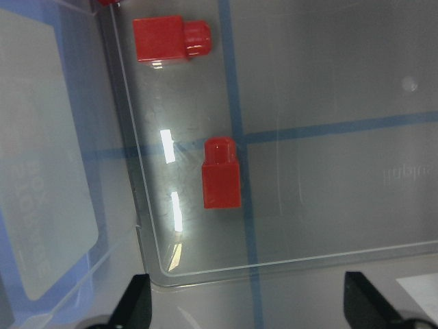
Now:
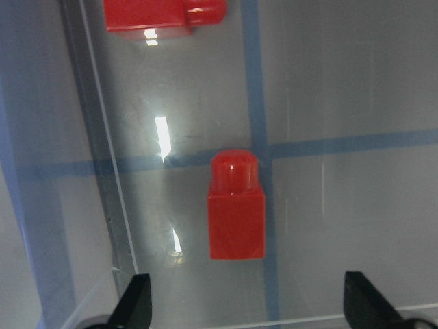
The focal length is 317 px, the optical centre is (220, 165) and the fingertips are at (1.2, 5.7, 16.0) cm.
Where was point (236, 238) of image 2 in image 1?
[221, 193]
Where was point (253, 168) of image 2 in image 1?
[231, 146]
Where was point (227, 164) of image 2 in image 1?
[214, 144]
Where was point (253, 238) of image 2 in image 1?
[232, 193]
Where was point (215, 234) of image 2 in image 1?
[207, 190]
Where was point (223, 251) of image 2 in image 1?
[212, 201]
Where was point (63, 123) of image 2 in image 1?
[105, 122]
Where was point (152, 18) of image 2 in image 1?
[165, 53]
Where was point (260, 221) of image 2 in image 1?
[236, 181]
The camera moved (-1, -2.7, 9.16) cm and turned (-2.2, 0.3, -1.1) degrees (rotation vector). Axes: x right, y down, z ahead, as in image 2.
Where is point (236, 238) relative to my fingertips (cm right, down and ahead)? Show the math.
In image 1: (221, 193)
Lens distortion: small
With the camera's turn undone = (221, 193) rotated by (2.2, -0.3, 1.1) degrees = (219, 181)
Shift in y = 181 − 238 = -57 px
Pixels from centre = 181 − 165 = 16 px
Depth = (focal length × move down − pixels from centre × move ahead) / shift = (317 × (-2.7) − 16 × 9.16) / (-57) = (-855.9 − 146.56) / (-57) = -1002.46 / (-57) = 17.6 cm
Right of the camera = (x − centre x) × depth / focal length = (236 − 220) × 17.6 / 317 = 0.9 cm
Down from the camera = (y − centre y) × depth / focal length = (238 − 165) × 17.6 / 317 = 4.1 cm
From the fingertips = (right, down, depth) − fingertips = (0.9, 4.1, 17.6) − (1.2, 5.7, 16.0) = (-0.3, -1.6, 1.6) cm
Is that point where the fingertips would close? no
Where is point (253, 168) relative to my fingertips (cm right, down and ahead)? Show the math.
In image 1: (231, 146)
Lens distortion: small
With the camera's turn undone = (231, 146) rotated by (2.2, -0.3, 1.1) degrees = (230, 134)
Shift in y = 134 − 168 = -34 px
Pixels from centre = 134 − 165 = -31 px
Depth = (focal length × move down − pixels from centre × move ahead) / shift = (317 × (-2.7) − (-31) × 9.16) / (-34) = (-855.9 − (-283.96)) / (-34) = -571.94 / (-34) = 16.8 cm
Right of the camera = (x − centre x) × depth / focal length = (253 − 220) × 16.8 / 317 = 1.7 cm
Down from the camera = (y − centre y) × depth / focal length = (168 − 165) × 16.8 / 317 = 0.2 cm
From the fingertips = (right, down, depth) − fingertips = (1.7, 0.2, 16.8) − (1.2, 5.7, 16.0) = (0.5, -5.5, 0.8) cm
Is that point where the fingertips would close? no
